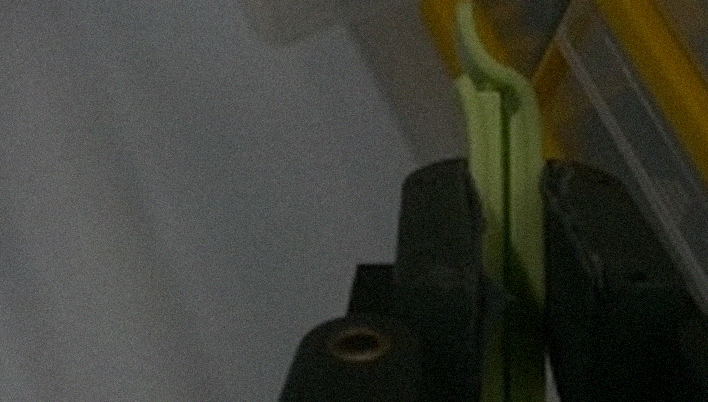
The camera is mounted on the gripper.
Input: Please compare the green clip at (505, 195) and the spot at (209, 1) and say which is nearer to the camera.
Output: green clip at (505, 195)
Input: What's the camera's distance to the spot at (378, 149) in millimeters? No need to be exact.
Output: 296
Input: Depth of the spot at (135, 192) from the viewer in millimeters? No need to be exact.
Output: 291
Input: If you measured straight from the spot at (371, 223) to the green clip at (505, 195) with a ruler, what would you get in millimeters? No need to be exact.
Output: 201
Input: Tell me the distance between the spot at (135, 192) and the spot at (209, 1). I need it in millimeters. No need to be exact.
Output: 84
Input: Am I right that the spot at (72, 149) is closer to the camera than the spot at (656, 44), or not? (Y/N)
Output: N
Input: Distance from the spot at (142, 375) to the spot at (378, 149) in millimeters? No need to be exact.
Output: 115
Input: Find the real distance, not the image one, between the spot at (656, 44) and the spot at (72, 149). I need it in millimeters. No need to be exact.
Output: 214
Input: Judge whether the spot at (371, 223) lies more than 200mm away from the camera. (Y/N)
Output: Y
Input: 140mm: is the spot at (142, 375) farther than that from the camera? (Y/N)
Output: Y
